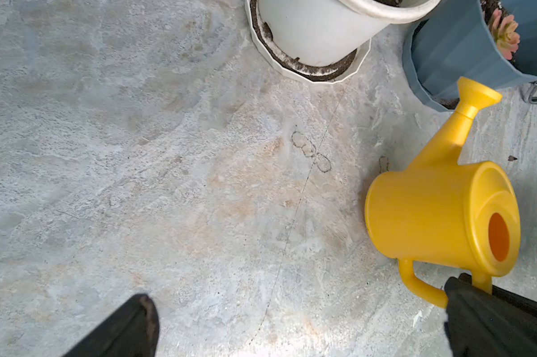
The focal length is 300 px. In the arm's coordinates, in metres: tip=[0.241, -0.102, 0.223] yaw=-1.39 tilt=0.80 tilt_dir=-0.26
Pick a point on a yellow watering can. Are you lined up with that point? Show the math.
Yellow watering can: pixel (440, 209)
Going straight down, the gripper lands at: (213, 244)
Gap right in the picture ≈ 0.175 m
Gap up in the picture ≈ 0.028 m
Picture right, in the arm's axes = (cos(yaw), sin(yaw)) = (cos(-1.39), sin(-1.39)) = (0.180, -0.984)
Picture up, in the arm's axes = (-sin(yaw), cos(yaw)) = (0.984, 0.180)
Move = gap right × picture right + gap up × picture up = 0.175 × (0.180, -0.984) + 0.028 × (0.984, 0.180) = (0.059, -0.167) m
New position = tip + move = (0.241, -0.102) + (0.059, -0.167) = (0.300, -0.269) m
Length of the move = √(0.059² + (-0.167)²) = 0.177 m
Lined up (within 0.02 m)? 0.177 ≥ 0.02, so no
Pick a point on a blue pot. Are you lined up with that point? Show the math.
Blue pot: pixel (452, 49)
Going straight down, the gripper lands at: (213, 244)
Gap right in the picture ≈ 0.253 m
Gap up in the picture ≈ 0.203 m
Picture right, in the arm's axes = (cos(yaw), sin(yaw)) = (cos(-1.39), sin(-1.39)) = (0.180, -0.984)
Picture up, in the arm's axes = (-sin(yaw), cos(yaw)) = (0.984, 0.180)
Move = gap right × picture right + gap up × picture up = 0.253 × (0.180, -0.984) + 0.203 × (0.984, 0.180) = (0.245, -0.212) m
New position = tip + move = (0.241, -0.102) + (0.245, -0.212) = (0.486, -0.314) m
Length of the move = √(0.245² + (-0.212)²) = 0.324 m
Lined up (within 0.02 m)? 0.324 ≥ 0.02, so no
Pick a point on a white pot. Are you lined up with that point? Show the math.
White pot: pixel (321, 17)
Going straight down, the gripper lands at: (213, 244)
Gap right in the picture ≈ 0.068 m
Gap up in the picture ≈ 0.185 m
Picture right, in the arm's axes = (cos(yaw), sin(yaw)) = (cos(-1.39), sin(-1.39)) = (0.180, -0.984)
Picture up, in the arm's axes = (-sin(yaw), cos(yaw)) = (0.984, 0.180)
Move = gap right × picture right + gap up × picture up = 0.068 × (0.180, -0.984) + 0.185 × (0.984, 0.180) = (0.194, -0.034) m
New position = tip + move = (0.241, -0.102) + (0.194, -0.034) = (0.435, -0.136) m
Length of the move = √(0.194² + (-0.034)²) = 0.197 m
Lined up (within 0.02 m)? 0.197 ≥ 0.02, so no
